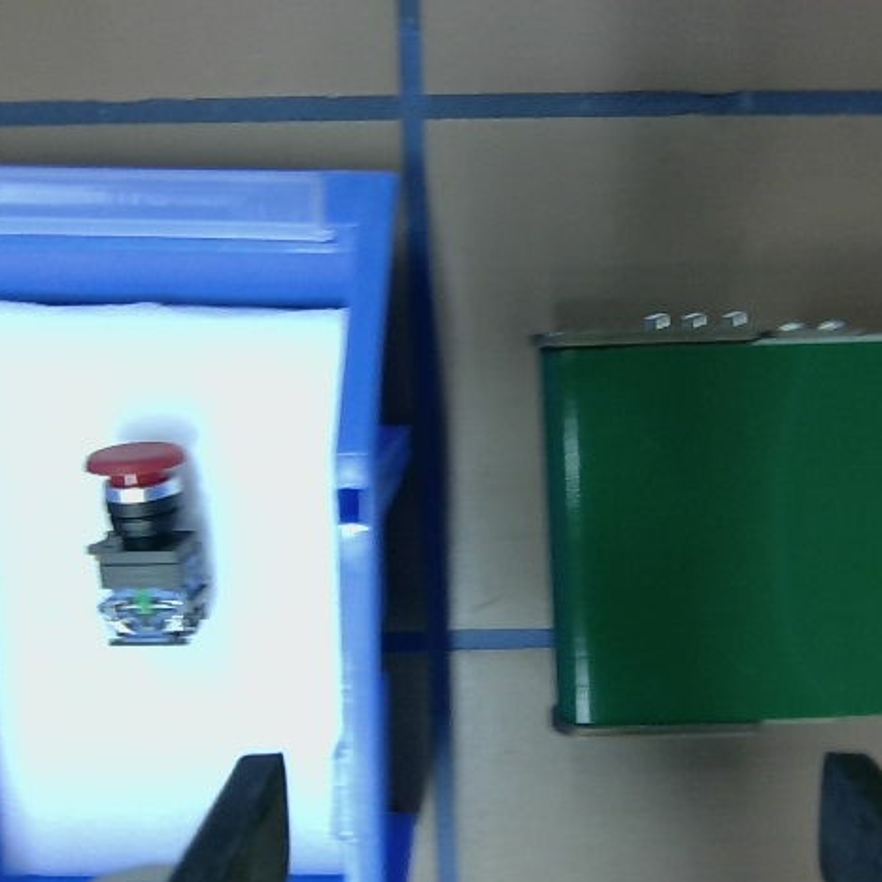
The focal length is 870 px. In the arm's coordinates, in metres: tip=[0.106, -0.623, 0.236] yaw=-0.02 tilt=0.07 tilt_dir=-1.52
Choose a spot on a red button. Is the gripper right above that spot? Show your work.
Red button: pixel (142, 463)
Going straight down, the gripper lands at: (518, 486)
Gap right in the picture ≈ -0.156 m
Gap up in the picture ≈ 0.020 m
Picture right, in the arm's axes = (cos(yaw), sin(yaw)) = (cos(-0.02), sin(-0.02)) = (1.000, -0.020)
Picture up, in the arm's axes = (-sin(yaw), cos(yaw)) = (0.020, 1.000)
Move = gap right · picture right + gap up · picture up = -0.156 · (1.000, -0.020) + 0.020 · (0.020, 1.000) = (-0.156, 0.023) m
New position = tip + move = (0.106, -0.623) + (-0.156, 0.023) = (-0.050, -0.600) m
Length of the move = √((-0.156)² + 0.023²) = 0.158 m
Lined up (within 0.02 m)? 0.158 ≥ 0.02, so no
